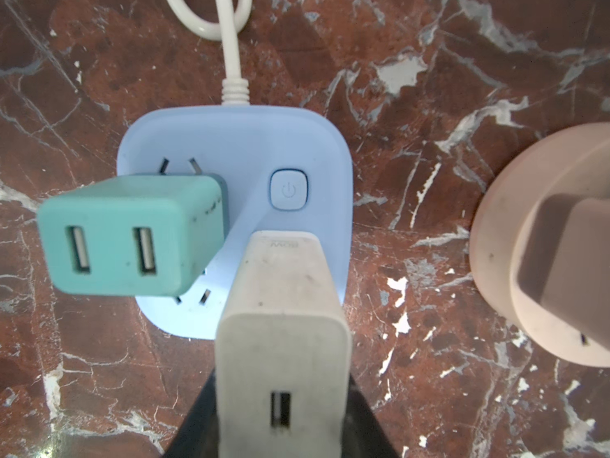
Q: how much to move the arm left or right and up or down so it lines up with the teal charger @ <130, 238>
Tell me briefly.
A: Needs 3.6 cm to the left and 5.0 cm up to point at the teal charger @ <130, 238>.
Q: Determine the vertical component, in the gripper camera image, of the round pink socket @ <498, 238>'s offset from the gripper's pointing line. Tell me briefly.
A: I'd say 2.2 cm up.
Q: Am I supposed to move up or down in my camera frame to point at the blue power strip @ <276, 143>? Tell me briefly.
A: Up from the camera's view.
Q: What's the spacing between the jaw tips and the pink adapter @ <591, 272>? Tell me briefly.
A: The gap is 10.8 cm.
Q: I need to know whether the white plug @ <282, 327> is less than 2.4 cm from the hand's fingertips. Yes or no?
A: no
Q: What's the approach distance from the fingertips to the round pink socket @ <498, 238>? Tell me briefly.
A: Something like 4.4 cm.
